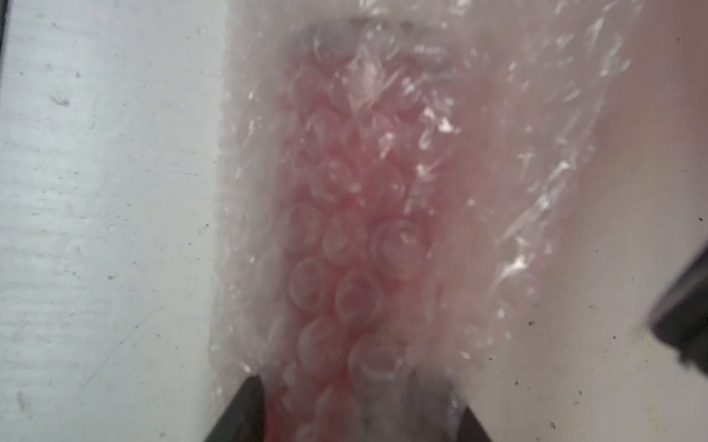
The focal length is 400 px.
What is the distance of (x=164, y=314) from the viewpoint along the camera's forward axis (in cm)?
13.1

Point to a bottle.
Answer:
[354,217]

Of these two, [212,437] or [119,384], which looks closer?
[212,437]

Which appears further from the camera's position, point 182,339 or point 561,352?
point 561,352

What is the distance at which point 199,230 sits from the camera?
0.433 feet

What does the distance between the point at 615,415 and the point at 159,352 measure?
0.22 metres

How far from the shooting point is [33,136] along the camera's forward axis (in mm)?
113

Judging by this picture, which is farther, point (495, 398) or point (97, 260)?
point (495, 398)

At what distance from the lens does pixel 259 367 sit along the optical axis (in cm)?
9.3

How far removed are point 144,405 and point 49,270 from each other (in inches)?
1.92

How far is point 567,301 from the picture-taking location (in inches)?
7.59

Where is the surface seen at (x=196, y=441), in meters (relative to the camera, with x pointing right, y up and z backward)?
(-0.052, -0.067, -0.139)

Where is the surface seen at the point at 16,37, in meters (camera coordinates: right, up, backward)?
(-0.097, 0.050, -0.109)

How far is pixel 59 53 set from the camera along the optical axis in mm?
113

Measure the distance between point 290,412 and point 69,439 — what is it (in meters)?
0.08

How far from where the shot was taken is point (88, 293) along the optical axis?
0.404 ft

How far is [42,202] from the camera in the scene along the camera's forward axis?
0.12 meters
